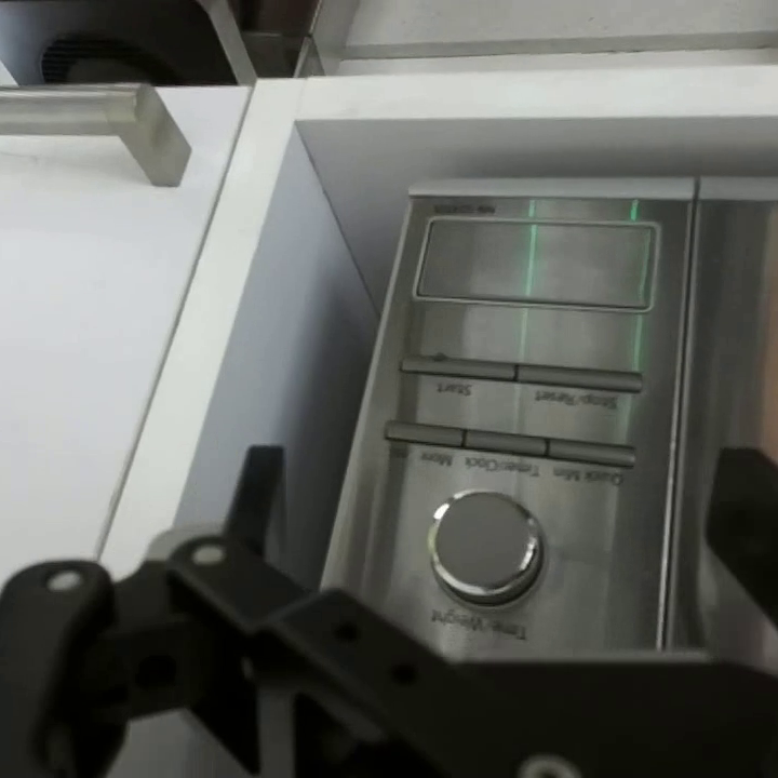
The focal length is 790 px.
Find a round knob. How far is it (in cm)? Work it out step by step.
Location: (485, 545)
Endpoints: (427, 549), (544, 549)
Size in pixels = 544 − 427 = 117 px
Physical size ≈ 2.9 cm
Depth = focal length × physical size ÷ size in pixels = 790 × 2.9 ÷ 117 = 19.6 cm
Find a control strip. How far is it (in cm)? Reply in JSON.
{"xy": [500, 408], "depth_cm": 23.0}
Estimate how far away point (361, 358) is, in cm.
38.0
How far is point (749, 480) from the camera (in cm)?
14.4
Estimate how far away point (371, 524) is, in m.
0.226
